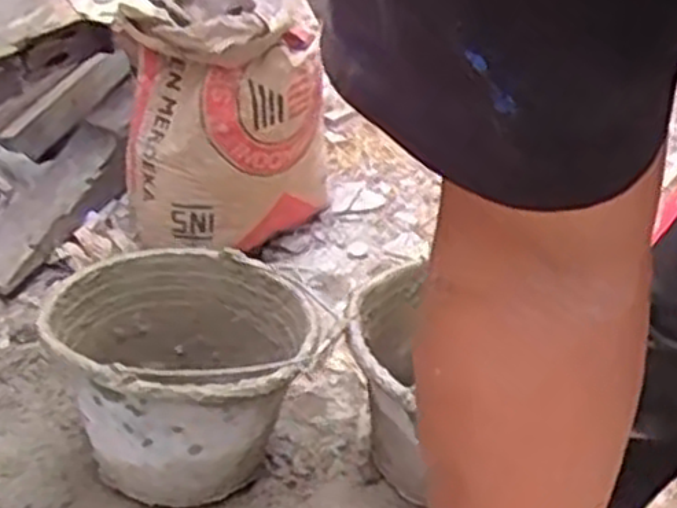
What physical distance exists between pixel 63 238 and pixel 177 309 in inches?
14.04

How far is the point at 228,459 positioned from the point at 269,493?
0.297 ft

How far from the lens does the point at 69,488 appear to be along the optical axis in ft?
3.965

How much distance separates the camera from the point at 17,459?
125.9 cm

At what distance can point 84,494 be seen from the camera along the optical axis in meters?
1.204

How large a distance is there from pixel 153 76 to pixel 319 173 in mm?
378

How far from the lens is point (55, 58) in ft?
5.270

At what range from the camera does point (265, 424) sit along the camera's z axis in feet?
3.768

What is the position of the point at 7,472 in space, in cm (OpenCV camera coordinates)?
(-41.1, 27.5, 124.1)

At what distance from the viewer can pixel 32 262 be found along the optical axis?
4.974 ft

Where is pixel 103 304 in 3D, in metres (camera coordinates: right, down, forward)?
(-0.290, 0.063, 1.230)

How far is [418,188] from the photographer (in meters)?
1.661

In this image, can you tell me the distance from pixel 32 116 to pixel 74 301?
25.10 inches

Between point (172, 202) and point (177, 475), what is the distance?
48.6cm

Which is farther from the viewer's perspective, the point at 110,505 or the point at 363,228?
the point at 363,228

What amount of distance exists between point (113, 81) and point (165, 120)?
0.494 m

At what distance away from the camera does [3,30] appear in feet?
5.024

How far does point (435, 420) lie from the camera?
1.262ft

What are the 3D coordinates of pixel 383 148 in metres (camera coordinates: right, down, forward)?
(0.086, -0.192, 1.775)

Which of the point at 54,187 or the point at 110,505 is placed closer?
the point at 110,505
